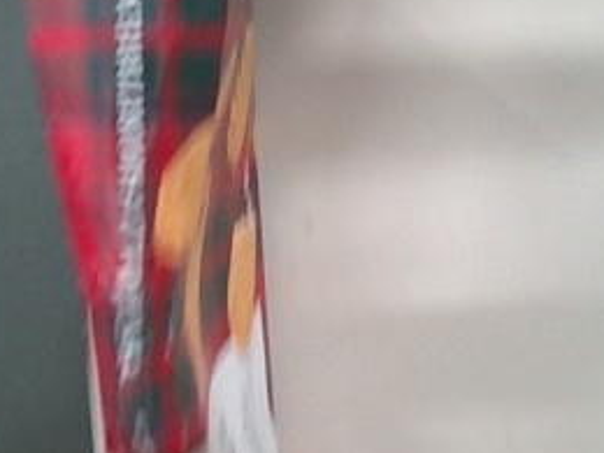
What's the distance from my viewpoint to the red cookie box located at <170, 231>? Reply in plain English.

Looks like 16 cm.

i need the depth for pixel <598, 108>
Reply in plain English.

I'd estimate 28 cm.

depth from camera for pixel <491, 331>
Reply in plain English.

The camera is 29 cm from pixel <491, 331>.

